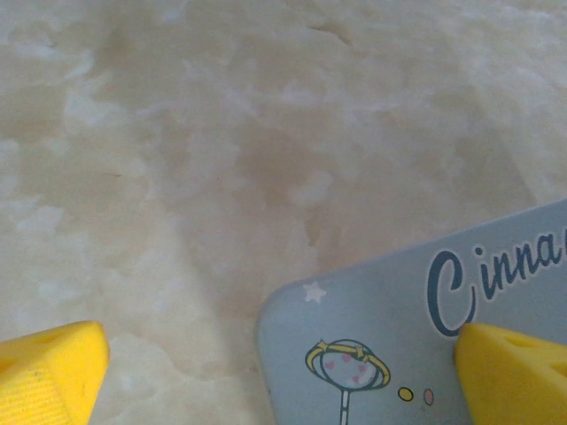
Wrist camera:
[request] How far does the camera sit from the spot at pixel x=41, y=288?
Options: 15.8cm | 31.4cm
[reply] 15.8cm
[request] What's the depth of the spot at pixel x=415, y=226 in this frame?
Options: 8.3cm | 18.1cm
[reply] 18.1cm
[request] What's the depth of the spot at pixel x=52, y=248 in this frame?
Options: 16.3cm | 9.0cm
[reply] 16.3cm
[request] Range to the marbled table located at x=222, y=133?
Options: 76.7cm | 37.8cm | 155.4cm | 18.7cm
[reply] 18.7cm
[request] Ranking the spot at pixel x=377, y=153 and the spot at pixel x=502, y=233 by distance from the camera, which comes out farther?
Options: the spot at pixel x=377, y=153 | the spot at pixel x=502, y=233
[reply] the spot at pixel x=377, y=153
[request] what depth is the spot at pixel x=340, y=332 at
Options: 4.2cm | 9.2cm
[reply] 9.2cm
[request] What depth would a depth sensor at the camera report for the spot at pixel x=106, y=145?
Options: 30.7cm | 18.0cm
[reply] 18.0cm
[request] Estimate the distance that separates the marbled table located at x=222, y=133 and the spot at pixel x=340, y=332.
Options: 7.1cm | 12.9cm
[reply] 12.9cm
